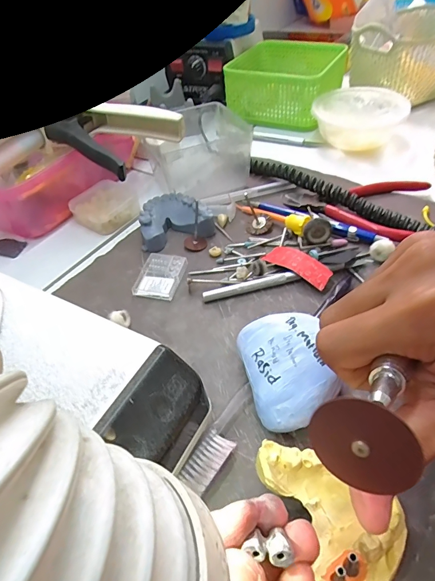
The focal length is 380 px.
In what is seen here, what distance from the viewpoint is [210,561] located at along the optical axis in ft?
0.27

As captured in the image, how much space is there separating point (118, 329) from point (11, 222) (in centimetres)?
23.0

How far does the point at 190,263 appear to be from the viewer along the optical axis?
330 mm

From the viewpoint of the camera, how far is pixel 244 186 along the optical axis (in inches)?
15.87

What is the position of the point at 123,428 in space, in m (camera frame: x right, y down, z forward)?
(-0.041, 0.061, 0.167)

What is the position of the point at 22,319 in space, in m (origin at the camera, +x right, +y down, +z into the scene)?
(-0.108, 0.016, 0.213)

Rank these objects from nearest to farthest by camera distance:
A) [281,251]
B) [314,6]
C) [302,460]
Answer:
1. [302,460]
2. [281,251]
3. [314,6]

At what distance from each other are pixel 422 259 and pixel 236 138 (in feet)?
1.01

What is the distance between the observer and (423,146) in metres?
0.46

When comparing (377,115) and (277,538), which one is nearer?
(277,538)

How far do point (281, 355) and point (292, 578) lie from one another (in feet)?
0.38

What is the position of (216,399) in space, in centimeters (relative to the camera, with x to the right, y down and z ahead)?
(-0.1, 6.9, 24.3)

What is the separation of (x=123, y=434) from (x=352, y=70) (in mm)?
549

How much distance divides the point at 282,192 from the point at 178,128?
0.392 ft

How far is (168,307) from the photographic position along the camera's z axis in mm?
299

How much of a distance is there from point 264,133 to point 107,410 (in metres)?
0.42

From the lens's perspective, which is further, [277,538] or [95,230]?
[95,230]

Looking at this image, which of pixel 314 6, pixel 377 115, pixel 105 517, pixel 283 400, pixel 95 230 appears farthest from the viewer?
pixel 314 6

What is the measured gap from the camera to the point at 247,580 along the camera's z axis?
115 mm

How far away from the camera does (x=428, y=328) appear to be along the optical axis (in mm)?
135

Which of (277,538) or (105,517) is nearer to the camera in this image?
(105,517)

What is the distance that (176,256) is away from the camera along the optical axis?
327mm

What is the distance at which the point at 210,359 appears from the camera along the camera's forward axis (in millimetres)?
264
